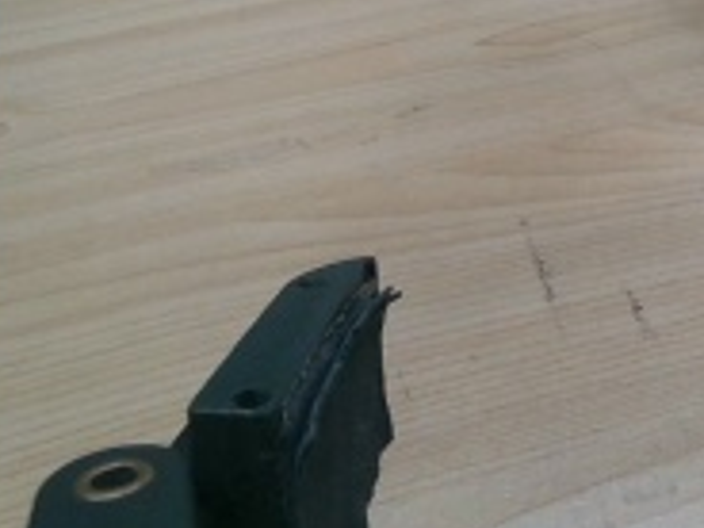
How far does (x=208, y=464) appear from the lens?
0.074 meters

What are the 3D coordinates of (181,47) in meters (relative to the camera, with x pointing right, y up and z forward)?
(-0.057, 0.075, 0.305)

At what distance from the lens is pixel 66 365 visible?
0.760ft

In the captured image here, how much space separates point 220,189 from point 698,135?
0.482ft

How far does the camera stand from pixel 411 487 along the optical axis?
19.4cm

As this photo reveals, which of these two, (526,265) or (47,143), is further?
(47,143)

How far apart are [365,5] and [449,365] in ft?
0.504

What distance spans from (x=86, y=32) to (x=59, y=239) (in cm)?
9.6

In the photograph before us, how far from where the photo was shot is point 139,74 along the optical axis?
11.79 inches

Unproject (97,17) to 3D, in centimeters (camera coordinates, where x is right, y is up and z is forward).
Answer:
(-8.9, 8.9, 32.2)

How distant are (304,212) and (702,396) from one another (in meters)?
0.124

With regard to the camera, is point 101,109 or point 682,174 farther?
point 101,109

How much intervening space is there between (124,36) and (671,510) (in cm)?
24.3

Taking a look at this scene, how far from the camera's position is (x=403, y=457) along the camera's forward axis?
0.652 feet

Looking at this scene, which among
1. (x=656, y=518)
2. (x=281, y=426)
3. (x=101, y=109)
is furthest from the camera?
(x=101, y=109)

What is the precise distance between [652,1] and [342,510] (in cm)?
25.7

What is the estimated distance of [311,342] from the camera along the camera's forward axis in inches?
3.29

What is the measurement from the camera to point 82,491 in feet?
0.234

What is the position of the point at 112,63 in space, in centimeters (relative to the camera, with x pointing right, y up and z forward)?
(-7.9, 6.8, 30.5)

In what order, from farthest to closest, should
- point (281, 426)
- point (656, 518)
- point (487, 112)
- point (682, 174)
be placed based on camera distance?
1. point (487, 112)
2. point (682, 174)
3. point (656, 518)
4. point (281, 426)

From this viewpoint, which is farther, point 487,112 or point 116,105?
point 116,105

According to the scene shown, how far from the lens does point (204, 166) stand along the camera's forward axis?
268 millimetres

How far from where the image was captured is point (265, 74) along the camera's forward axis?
290 millimetres
